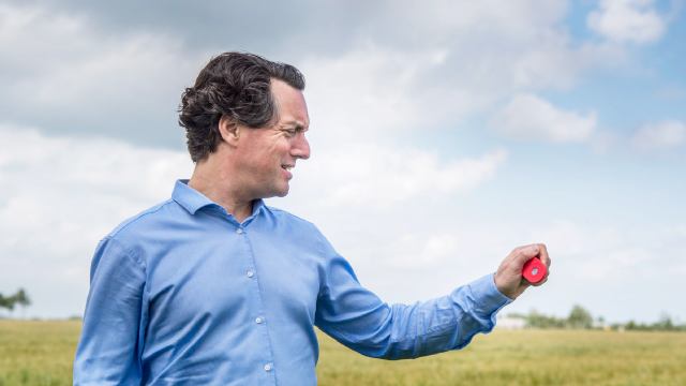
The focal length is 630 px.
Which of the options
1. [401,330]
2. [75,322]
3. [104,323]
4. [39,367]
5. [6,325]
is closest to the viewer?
[104,323]

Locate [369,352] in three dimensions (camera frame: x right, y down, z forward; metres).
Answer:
(0.12, 0.72, 2.86)

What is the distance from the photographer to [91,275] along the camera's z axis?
2.41m

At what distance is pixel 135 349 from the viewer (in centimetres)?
240

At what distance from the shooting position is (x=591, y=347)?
989 inches

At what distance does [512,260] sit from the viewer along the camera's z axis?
2.53 metres

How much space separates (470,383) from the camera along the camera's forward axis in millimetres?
13430

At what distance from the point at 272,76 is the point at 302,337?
1.08 meters

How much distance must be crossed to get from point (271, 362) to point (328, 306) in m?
0.51

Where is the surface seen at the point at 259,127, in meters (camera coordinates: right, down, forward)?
(-0.33, -0.26, 2.51)

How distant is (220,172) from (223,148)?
97 mm

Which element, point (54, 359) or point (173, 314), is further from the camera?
point (54, 359)

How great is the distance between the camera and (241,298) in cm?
237

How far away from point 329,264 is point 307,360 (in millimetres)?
459

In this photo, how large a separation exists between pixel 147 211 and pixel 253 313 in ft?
1.94

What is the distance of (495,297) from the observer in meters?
2.58

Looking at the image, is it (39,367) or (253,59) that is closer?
(253,59)

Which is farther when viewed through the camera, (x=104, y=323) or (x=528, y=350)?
(x=528, y=350)

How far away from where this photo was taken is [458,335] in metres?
2.71

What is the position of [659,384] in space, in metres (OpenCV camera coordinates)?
(7.03, 4.25, 14.08)

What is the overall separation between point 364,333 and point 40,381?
453 inches

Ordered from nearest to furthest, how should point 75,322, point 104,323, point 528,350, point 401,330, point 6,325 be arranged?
point 104,323
point 401,330
point 528,350
point 6,325
point 75,322

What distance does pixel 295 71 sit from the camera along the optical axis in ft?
8.96
